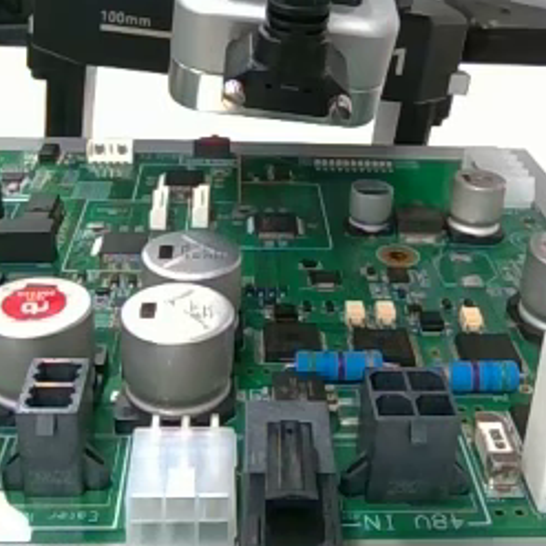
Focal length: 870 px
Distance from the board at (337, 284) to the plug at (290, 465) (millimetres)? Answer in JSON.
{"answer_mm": 66}

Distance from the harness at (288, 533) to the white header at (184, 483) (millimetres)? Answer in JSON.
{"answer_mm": 15}

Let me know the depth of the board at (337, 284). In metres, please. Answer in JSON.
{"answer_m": 0.175}

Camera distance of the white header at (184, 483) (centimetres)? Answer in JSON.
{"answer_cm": 11.1}

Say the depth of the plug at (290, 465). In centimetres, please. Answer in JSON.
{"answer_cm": 11.2}

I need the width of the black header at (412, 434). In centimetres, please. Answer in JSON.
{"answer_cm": 1.4}

